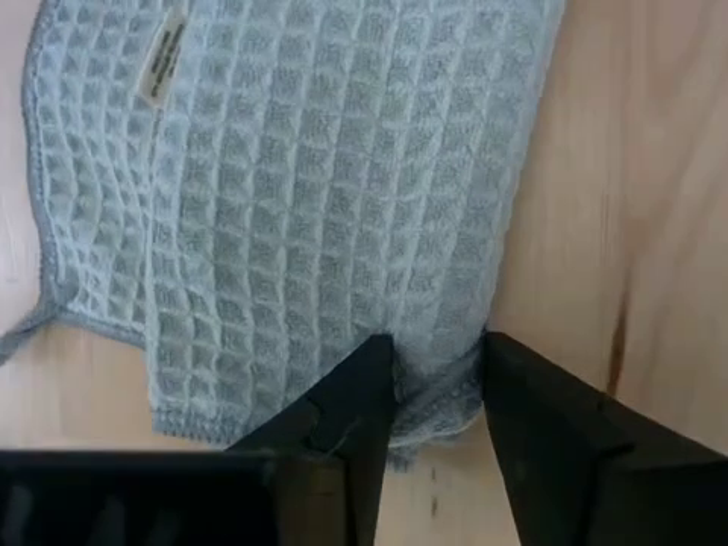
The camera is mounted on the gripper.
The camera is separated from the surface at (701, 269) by 9.5 cm.
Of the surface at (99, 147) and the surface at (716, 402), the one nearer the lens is the surface at (716, 402).
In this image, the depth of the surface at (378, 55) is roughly 10.7 cm.
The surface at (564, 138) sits 10.5 cm from the camera.
